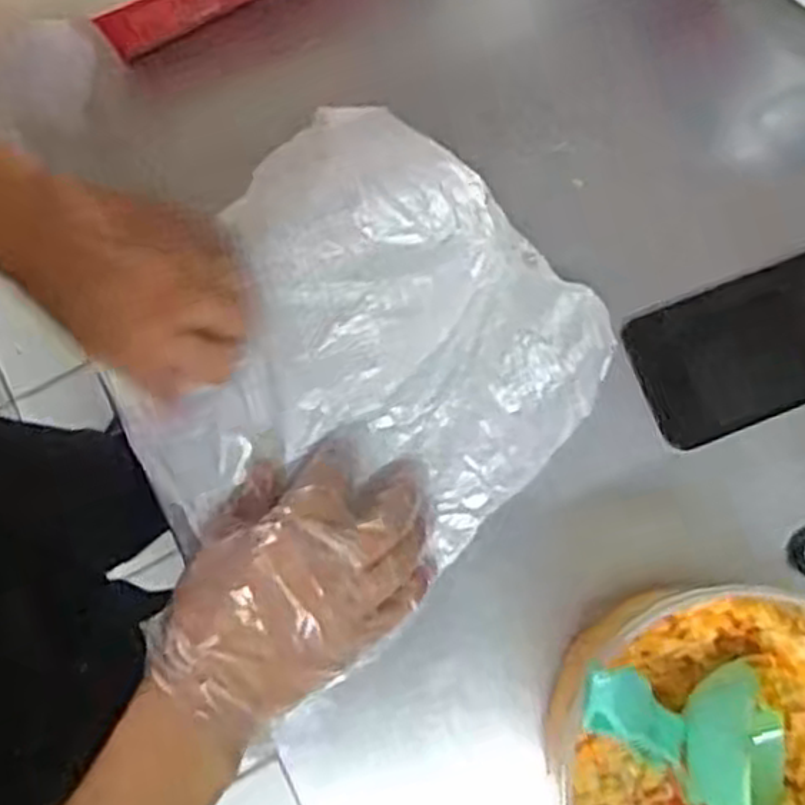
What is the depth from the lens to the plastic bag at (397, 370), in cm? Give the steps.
Opposite edges: (506, 213), (184, 547)
Actual size across the line of sight: about 25.8 cm
Size in the image = sqrt((506 - 184)^2 + (547 - 213)^2) = 464 px
Focal length: about 970 px
Depth = focal length * actual size / size in the image = 970 * 25.8 / 464 = 53.9 cm
